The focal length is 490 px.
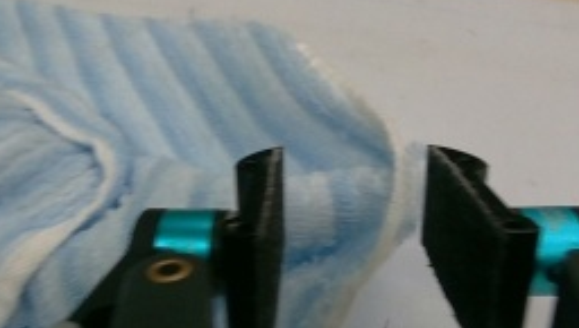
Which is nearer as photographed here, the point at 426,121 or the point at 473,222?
the point at 473,222

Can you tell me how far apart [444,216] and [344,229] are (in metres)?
0.028

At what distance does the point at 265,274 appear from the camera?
75 millimetres

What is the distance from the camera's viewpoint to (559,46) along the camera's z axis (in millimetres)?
217

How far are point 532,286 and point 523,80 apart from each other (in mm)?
157

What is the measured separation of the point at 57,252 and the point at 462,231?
0.101m

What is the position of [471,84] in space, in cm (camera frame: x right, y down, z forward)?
(7.8, -3.4, 20.8)

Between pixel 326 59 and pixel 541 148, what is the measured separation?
0.331 feet

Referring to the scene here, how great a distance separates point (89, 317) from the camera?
0.202 feet

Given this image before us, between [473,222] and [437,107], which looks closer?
[473,222]

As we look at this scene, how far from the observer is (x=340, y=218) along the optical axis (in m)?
0.113

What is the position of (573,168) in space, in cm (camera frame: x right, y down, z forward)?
(10.2, 0.2, 17.2)

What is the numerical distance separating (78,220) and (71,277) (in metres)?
0.019

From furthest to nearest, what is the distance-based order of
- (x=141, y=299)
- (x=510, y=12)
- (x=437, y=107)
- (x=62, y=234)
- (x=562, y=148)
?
(x=510, y=12) → (x=437, y=107) → (x=562, y=148) → (x=62, y=234) → (x=141, y=299)

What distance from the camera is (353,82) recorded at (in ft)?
0.714

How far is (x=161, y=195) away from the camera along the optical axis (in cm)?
15.1

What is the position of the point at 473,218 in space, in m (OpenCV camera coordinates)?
(0.030, 0.009, 0.080)

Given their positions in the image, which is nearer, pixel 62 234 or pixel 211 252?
pixel 211 252

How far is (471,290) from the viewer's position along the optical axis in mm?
80

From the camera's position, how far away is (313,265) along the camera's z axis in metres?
0.115

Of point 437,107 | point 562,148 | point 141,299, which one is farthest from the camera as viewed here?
point 437,107

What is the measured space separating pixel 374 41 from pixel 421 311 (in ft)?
0.450

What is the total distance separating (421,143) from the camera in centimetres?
18.9
